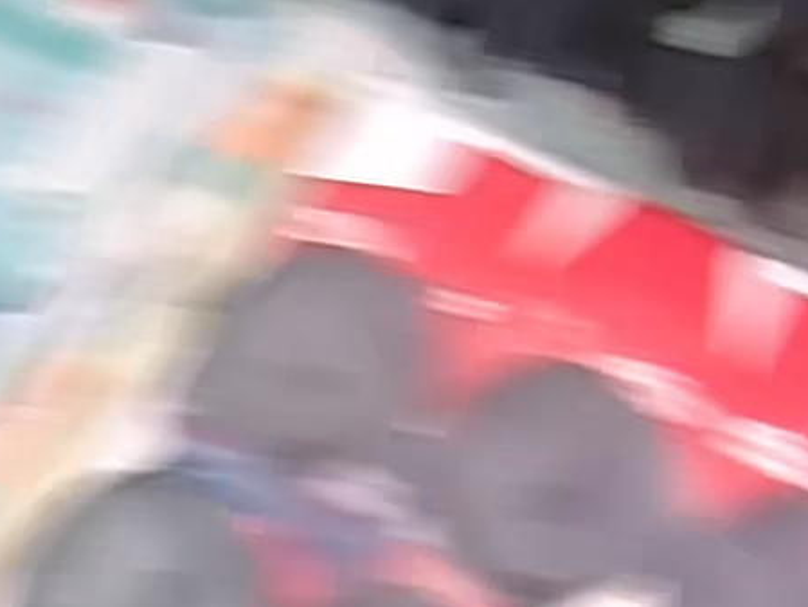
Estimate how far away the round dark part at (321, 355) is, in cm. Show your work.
Edges: (199, 366), (425, 366)
Real size ≈ 13.9 cm
Size in the image = 425 - 199 = 226 px
Focal length ≈ 1430 px
Distance = focal length × real size / size in the image = 1430 × 13.9 / 226 = 88.0 cm
